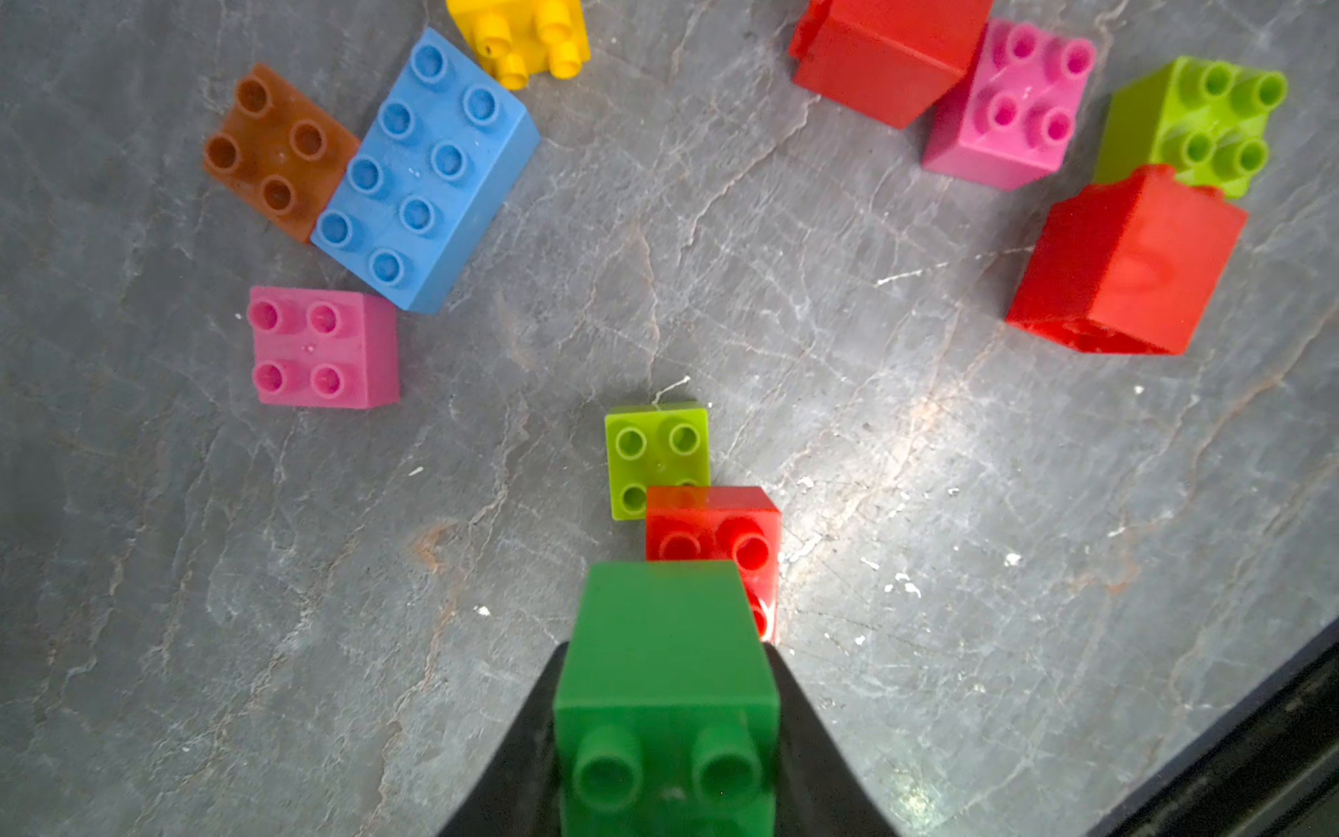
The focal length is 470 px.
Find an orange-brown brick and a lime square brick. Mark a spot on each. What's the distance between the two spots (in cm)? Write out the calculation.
Orange-brown brick: pixel (281, 152), depth ≈ 12.8 cm
Lime square brick: pixel (653, 437), depth ≈ 14.2 cm
Difference across the image ≈ 12.5 cm
Depth difference = 14.2 - 12.8 = 1.4 cm
Straight-line distance = √(difference across the image² + depth difference²) = √(12.5² + 1.4²) = 12.6 cm
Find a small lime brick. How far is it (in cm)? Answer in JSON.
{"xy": [1188, 117], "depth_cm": 13.5}
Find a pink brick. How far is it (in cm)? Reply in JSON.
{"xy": [328, 347], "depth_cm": 13.7}
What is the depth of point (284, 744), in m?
0.177
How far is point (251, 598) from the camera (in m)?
0.168
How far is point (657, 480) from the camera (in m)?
0.144
